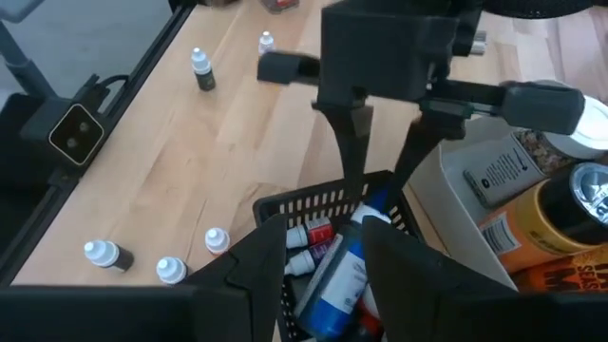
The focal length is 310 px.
In the frame, is the white cap near (172, 271) to the right or to the left of the black basket near (309, 203)?

Left.

Which vertical direction in the frame gets the black basket near (309, 203) over to the white cap near (172, 271)?

Down.

